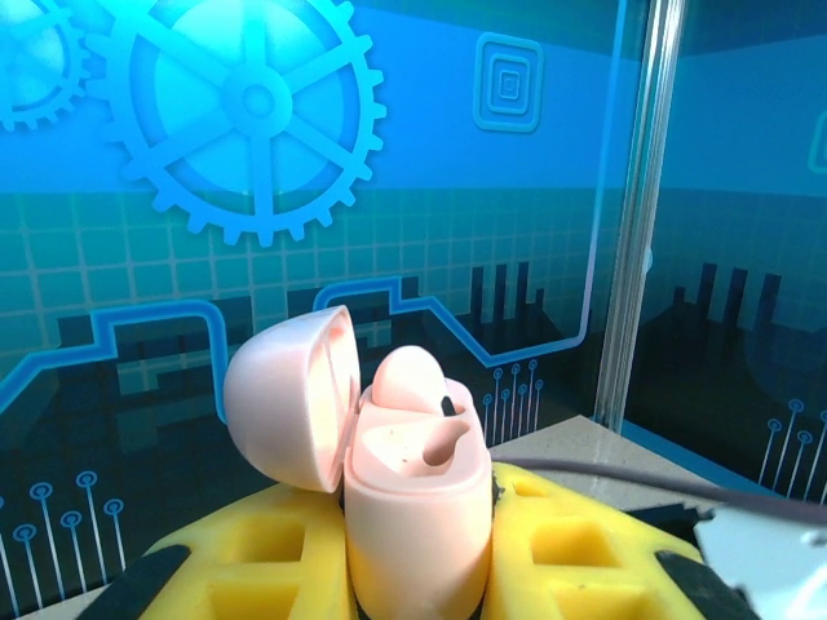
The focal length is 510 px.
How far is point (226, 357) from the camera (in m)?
0.543
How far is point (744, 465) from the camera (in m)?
0.748
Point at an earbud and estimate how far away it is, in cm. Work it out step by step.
Location: (408, 381)
Opposite edges: (377, 373), (445, 383)
Apparent size = √((445 − 377)² + (383 − 373)²) = 69 px
Actual size ≈ 1.2 cm
Depth = focal length × actual size ÷ apparent size = 510 × 1.2 ÷ 69 = 8.9 cm
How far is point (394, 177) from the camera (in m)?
0.603
